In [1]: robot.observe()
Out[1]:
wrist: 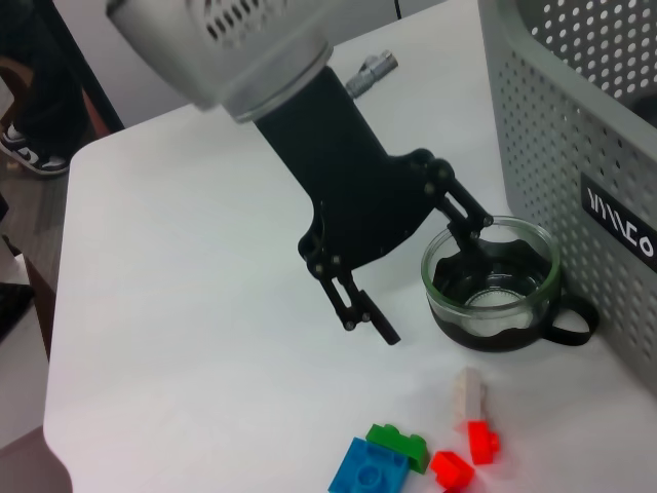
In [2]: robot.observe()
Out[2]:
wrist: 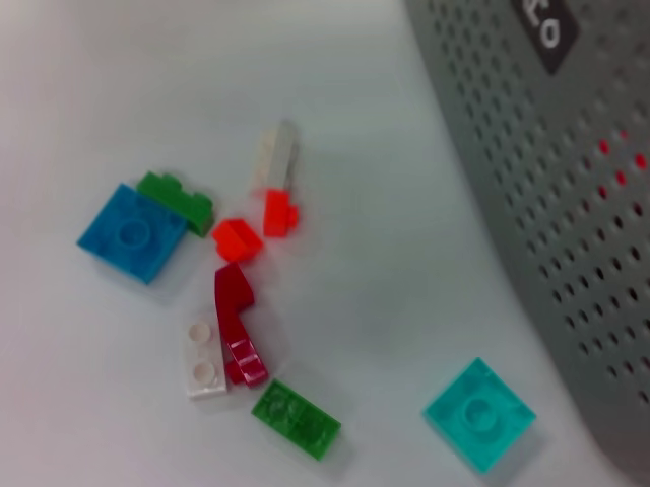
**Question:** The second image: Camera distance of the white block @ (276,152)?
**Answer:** 0.268 m

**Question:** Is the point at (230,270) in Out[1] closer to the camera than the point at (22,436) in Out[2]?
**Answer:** No

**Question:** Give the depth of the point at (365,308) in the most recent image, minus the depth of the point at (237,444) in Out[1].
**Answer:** -0.107 m

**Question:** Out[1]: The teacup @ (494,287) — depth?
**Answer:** 0.392 m

